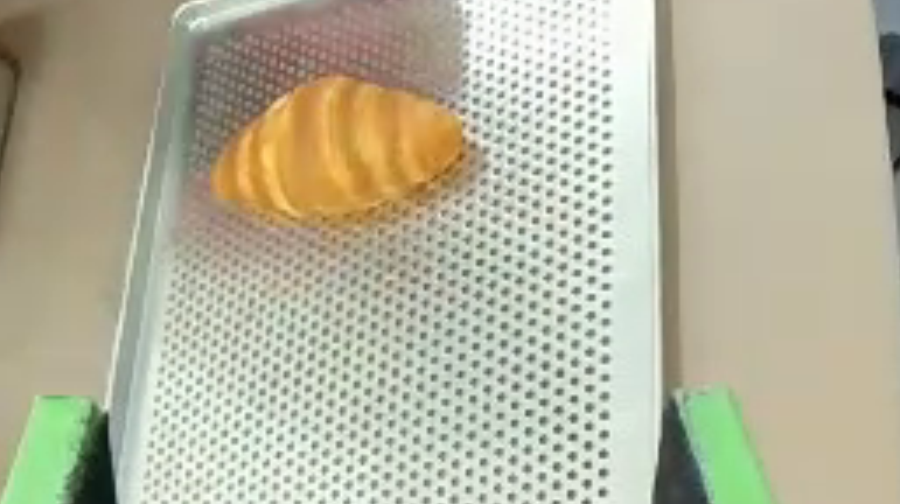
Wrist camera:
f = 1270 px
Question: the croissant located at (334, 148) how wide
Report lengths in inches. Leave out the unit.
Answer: 2.6

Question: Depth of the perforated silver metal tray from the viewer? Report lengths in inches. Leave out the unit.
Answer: 22.3

